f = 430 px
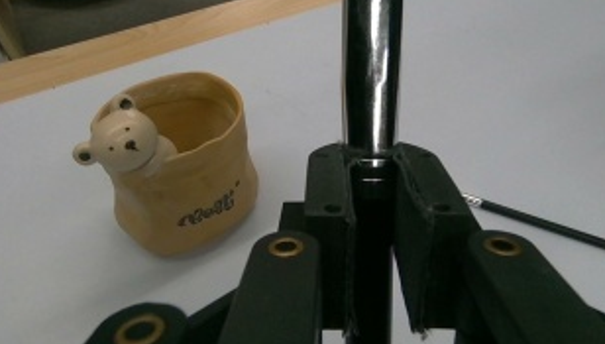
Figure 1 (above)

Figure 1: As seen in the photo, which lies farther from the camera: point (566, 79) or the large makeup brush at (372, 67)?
point (566, 79)
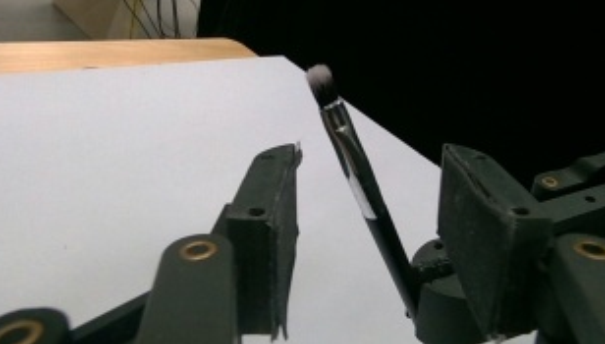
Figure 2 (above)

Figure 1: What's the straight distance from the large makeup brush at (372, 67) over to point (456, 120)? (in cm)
27.6 cm
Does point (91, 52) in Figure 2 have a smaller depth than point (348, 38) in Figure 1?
no
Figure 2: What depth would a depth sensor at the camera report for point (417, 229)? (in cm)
38.5 cm
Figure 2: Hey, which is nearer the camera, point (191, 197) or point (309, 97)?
point (191, 197)
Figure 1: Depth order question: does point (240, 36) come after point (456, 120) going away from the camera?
yes
